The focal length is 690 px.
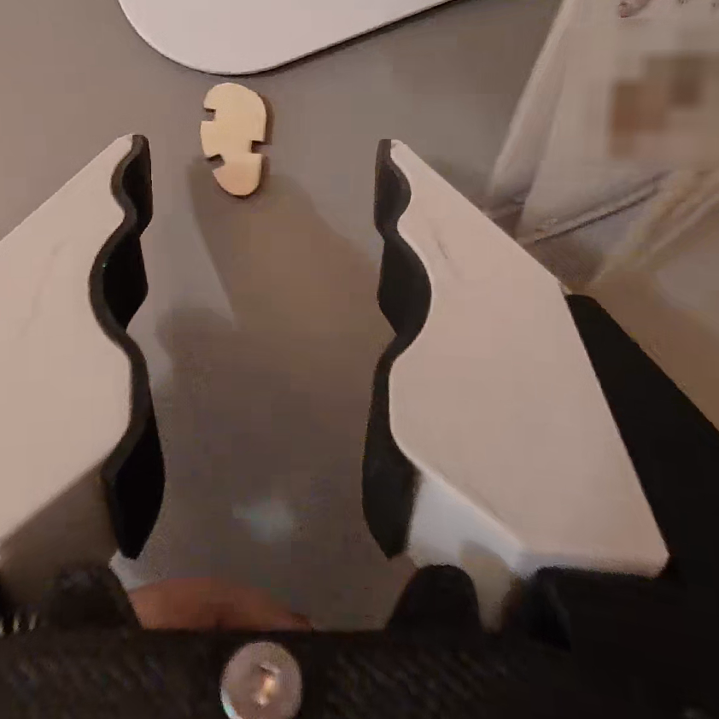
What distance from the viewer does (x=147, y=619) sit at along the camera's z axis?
0.150m

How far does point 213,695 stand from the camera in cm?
5.5

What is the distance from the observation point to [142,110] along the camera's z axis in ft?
0.511

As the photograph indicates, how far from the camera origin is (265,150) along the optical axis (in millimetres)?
161

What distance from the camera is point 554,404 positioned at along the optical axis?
84 millimetres

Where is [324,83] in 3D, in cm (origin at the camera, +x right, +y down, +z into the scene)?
(-0.9, -7.1, 16.4)

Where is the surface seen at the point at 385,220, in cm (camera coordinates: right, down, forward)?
(0.4, -2.8, 13.0)

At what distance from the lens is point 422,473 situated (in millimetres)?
75

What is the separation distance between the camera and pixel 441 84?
6.65 inches

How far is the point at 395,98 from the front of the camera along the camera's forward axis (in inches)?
6.57

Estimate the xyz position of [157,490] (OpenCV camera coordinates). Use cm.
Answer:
(-3.7, 2.2, 12.8)

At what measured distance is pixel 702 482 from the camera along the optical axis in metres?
0.078
